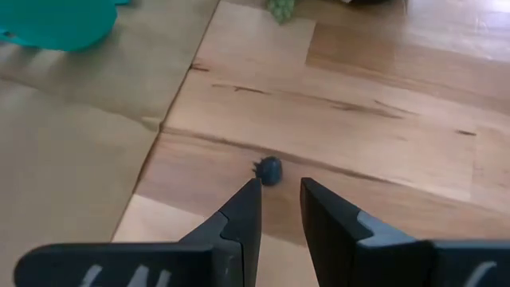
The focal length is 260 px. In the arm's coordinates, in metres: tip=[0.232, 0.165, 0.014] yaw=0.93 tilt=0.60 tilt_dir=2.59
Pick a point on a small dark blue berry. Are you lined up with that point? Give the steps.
Small dark blue berry: pixel (271, 169)
Going straight down, the gripper lands at: (283, 191)
Offset right in the image ≈ -0.006 m
Offset up in the image ≈ 0.011 m
Image right, in the arm's axes = (cos(yaw), sin(yaw)) = (cos(0.93), sin(0.93)) = (0.598, 0.802)
Image up, in the arm's axes = (-sin(yaw), cos(yaw)) = (-0.802, 0.598)
Move = offset right × image right + offset up × image up = -0.006 × (0.598, 0.802) + 0.011 × (-0.802, 0.598) = (-0.012, 0.002) m
Goal = tip + move = (0.232, 0.165) + (-0.012, 0.002) = (0.220, 0.167) m
Length of the move = √((-0.012)² + 0.002²) = 0.012 m
Lined up (within 0.02 m)? 0.012 < 0.02, so yes
